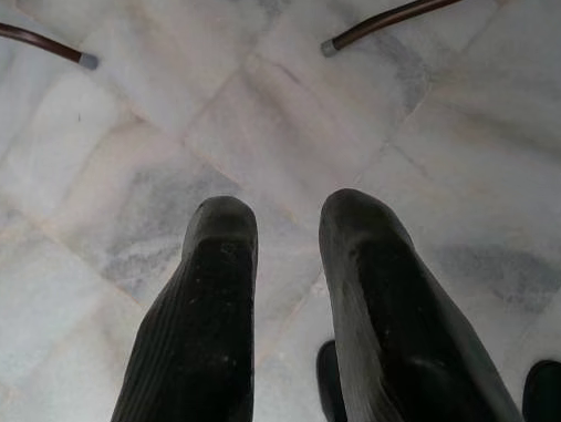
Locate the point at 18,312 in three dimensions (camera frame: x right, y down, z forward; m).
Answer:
(-0.425, 0.165, 0.719)

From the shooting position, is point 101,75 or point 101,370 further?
point 101,75

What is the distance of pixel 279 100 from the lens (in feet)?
2.45

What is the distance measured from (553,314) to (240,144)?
0.53 metres

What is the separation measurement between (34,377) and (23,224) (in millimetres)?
246

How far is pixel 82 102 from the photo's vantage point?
0.78 metres

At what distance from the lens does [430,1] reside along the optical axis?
62.8cm

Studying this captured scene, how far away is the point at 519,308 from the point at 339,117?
0.39m

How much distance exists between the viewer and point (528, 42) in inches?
29.32

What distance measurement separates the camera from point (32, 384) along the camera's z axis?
0.70 m

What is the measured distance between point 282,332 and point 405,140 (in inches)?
13.87

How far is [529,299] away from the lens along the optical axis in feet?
2.21

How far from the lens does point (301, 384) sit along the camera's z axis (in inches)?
26.28

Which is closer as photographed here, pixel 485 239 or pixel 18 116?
pixel 485 239

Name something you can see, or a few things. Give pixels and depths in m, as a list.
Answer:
- marble floor (267,113): 0.744 m

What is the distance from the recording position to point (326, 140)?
2.390 feet

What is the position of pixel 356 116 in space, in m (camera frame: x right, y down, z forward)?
(0.122, -0.152, 0.732)
